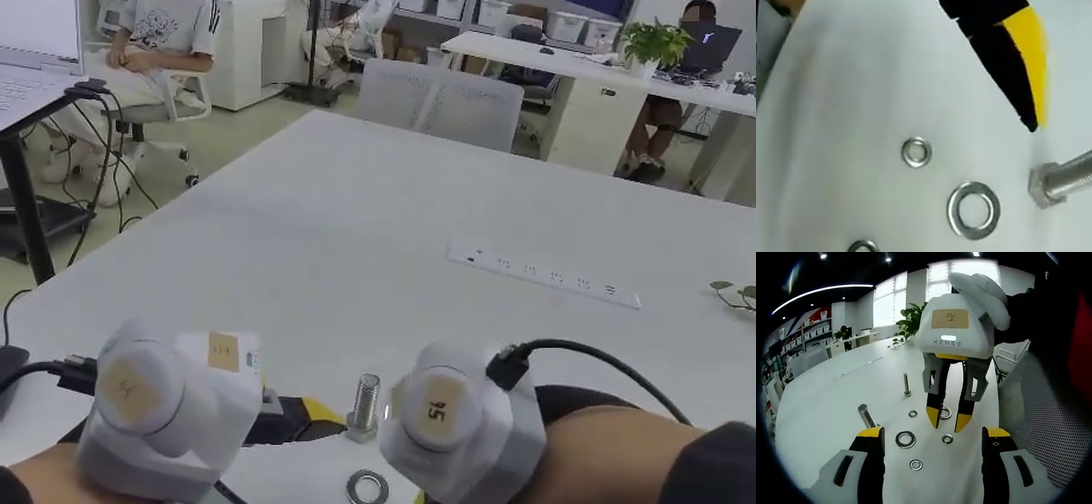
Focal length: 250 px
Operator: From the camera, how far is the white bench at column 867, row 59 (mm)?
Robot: 183 millimetres
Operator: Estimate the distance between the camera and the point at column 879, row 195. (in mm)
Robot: 141 millimetres
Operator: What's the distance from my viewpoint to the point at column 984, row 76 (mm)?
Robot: 193 millimetres
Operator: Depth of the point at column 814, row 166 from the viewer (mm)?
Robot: 141 millimetres
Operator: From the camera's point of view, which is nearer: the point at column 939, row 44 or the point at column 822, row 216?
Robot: The point at column 822, row 216
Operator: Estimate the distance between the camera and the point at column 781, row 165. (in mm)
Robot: 137 millimetres
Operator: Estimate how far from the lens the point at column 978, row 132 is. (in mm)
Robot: 170 millimetres
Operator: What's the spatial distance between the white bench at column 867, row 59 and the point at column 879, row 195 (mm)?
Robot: 103 millimetres
